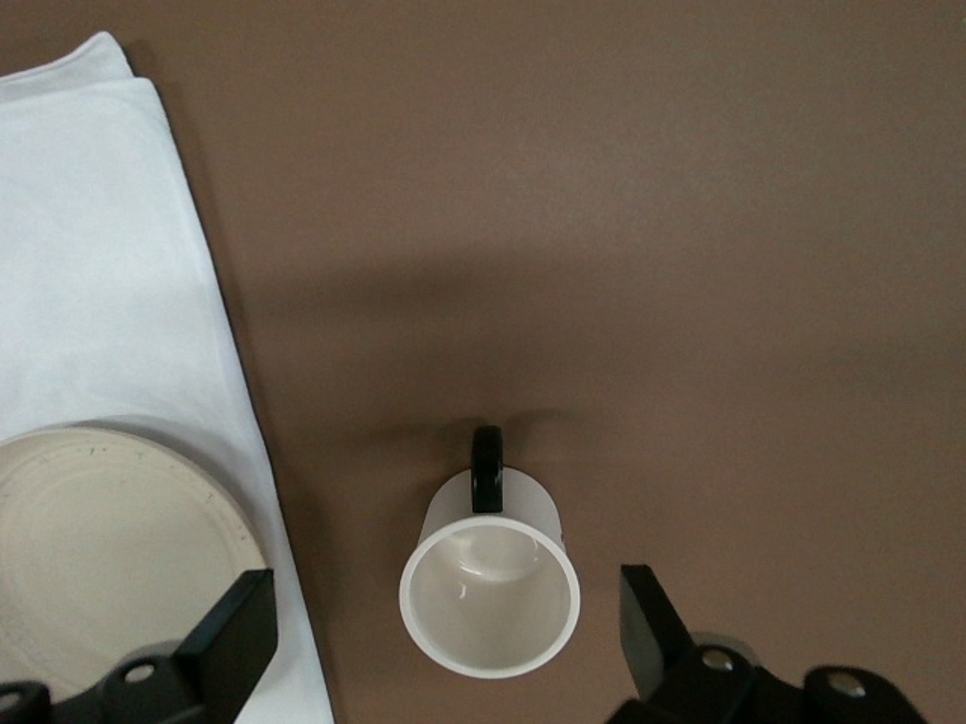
Question: How big is the sideways gap from the hand to the plate at (123, 542), and which way in centimeters? Tell me briefly.
Answer: Just about 23.3 centimeters to the left.

Question: What lateral correction lines the TCP up with the white mug at (488, 587) in centimeters? Tell me briefly.
Answer: 1.4 centimeters to the right.

Question: Advance the TCP 40 centimeters along its approach direction: would it remain short of the plate at (123, 542)?
Answer: no

Question: How far forward is the white mug at (488, 587), measured from the fingertips along where the gripper points in centimeters? Tell me briefly.
Answer: Still 21.8 centimeters.

